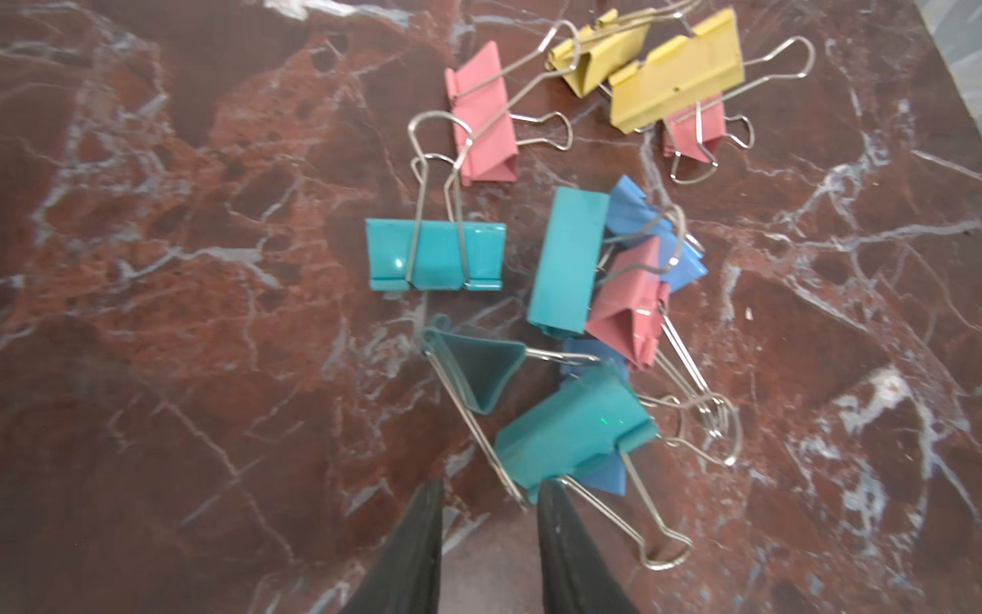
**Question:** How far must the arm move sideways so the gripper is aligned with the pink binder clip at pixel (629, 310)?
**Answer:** 5.0 cm to the right.

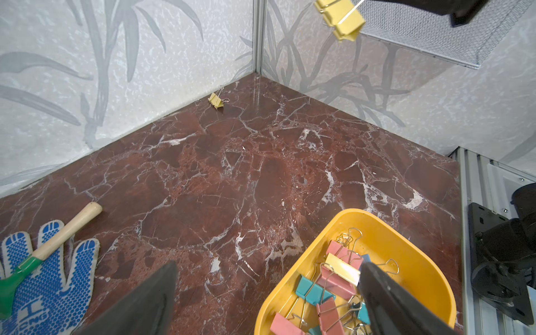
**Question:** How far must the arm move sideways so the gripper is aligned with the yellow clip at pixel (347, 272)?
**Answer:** 11.8 cm to the right.

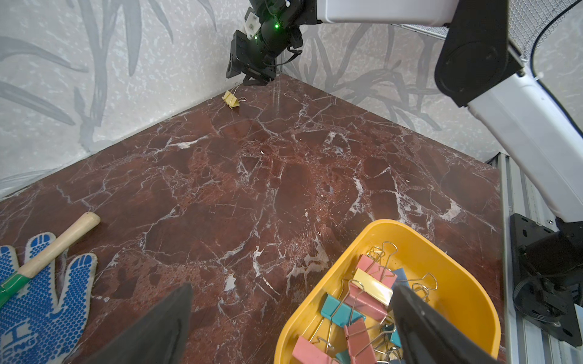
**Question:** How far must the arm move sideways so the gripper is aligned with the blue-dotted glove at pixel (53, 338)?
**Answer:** 25.7 cm to the left.

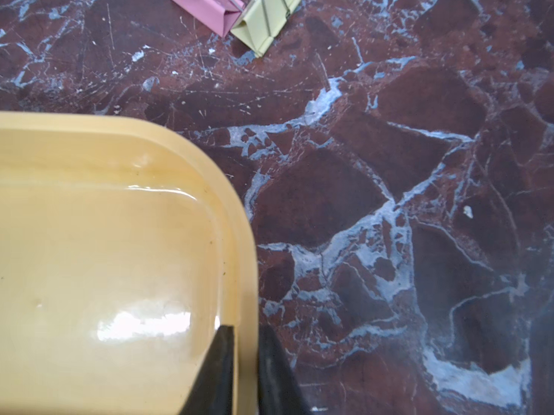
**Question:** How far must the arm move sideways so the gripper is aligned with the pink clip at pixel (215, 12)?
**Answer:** 2.1 cm to the left.

